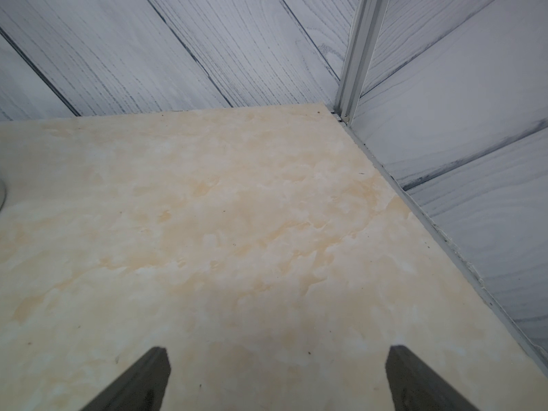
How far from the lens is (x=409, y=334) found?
16.1cm

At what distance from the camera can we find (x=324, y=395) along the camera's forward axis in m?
0.138

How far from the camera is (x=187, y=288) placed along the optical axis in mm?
179

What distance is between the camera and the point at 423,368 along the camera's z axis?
7.2 centimetres

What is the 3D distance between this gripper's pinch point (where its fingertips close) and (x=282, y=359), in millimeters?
71

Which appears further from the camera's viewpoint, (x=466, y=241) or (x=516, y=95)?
(x=466, y=241)

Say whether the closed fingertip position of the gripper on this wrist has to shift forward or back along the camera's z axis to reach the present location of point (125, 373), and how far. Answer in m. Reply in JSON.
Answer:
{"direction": "back", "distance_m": 0.021}

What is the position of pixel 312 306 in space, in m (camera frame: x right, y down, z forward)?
(0.030, 0.073, 0.175)

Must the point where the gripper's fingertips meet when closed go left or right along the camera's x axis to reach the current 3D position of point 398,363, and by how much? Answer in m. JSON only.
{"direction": "right", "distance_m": 0.042}

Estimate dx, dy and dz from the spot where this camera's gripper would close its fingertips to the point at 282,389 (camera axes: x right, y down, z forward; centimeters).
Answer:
(0.3, 5.3, 4.7)

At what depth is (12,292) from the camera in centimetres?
17.2

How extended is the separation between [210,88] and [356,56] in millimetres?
234

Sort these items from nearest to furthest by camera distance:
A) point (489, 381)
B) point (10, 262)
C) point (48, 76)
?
point (489, 381)
point (10, 262)
point (48, 76)

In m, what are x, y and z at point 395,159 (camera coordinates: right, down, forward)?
(0.177, -0.062, 0.336)

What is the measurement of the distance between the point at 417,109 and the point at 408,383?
0.319 meters

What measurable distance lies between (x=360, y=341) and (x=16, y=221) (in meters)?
0.310

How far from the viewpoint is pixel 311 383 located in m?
0.142

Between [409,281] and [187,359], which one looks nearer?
[187,359]

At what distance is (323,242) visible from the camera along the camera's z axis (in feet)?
0.702

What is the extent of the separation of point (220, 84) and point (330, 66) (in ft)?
0.609

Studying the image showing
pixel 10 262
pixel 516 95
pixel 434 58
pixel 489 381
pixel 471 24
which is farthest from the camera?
pixel 434 58

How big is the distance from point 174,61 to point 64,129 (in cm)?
17.0

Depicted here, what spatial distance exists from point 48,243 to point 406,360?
27.0 cm

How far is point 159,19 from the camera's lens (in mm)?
321

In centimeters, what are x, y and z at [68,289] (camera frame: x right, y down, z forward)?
(-15.6, 6.0, 17.5)

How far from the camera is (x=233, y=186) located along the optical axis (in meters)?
0.257

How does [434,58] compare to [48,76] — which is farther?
[48,76]
